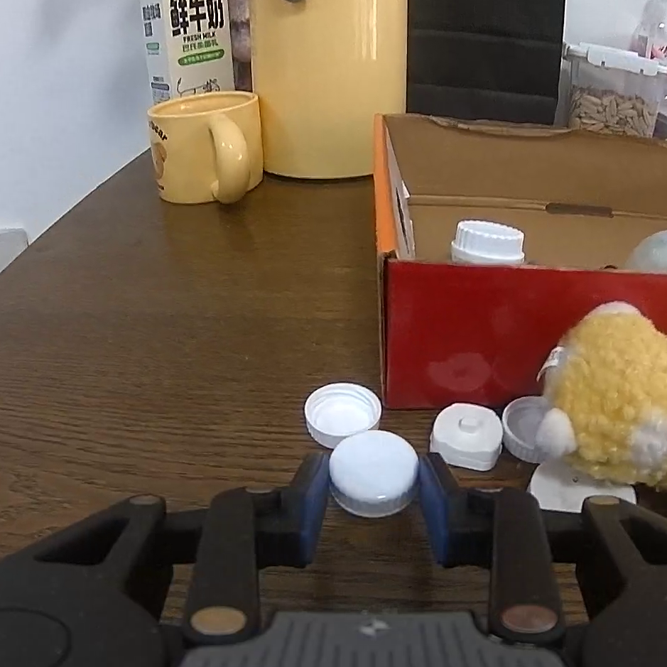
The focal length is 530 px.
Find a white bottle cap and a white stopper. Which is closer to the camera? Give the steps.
White bottle cap: pixel (374, 472), depth ≈ 13.8 cm
White stopper: pixel (467, 433), depth ≈ 19.6 cm
Compare the depths: 13.8 < 19.6
Closer: white bottle cap
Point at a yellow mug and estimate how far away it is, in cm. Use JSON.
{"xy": [206, 156], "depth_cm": 37.8}
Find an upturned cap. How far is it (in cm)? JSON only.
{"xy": [344, 413], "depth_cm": 20.5}
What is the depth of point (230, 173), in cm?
35.7
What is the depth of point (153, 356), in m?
0.248
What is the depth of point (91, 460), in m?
0.193
